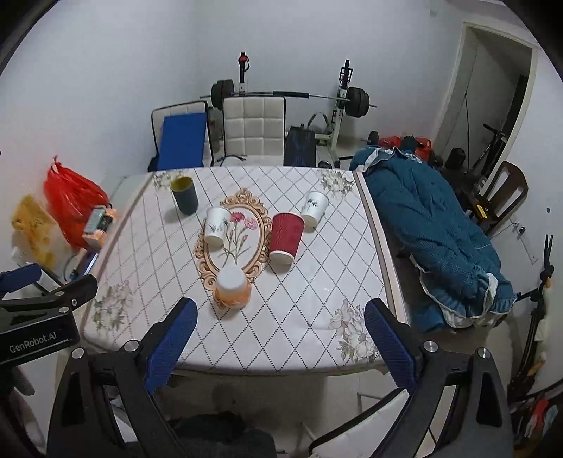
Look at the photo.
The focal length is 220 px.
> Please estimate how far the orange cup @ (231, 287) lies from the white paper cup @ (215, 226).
That's roughly 20.1 centimeters.
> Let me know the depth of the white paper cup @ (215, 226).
55.2 centimeters or so.
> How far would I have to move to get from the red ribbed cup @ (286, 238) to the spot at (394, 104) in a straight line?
About 256.1 centimeters, straight-line.
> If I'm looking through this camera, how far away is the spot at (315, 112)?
I'd say 213.6 centimeters.
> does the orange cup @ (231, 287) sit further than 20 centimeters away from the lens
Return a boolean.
True
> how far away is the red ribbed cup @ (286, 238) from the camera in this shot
52.6 centimeters, roughly.
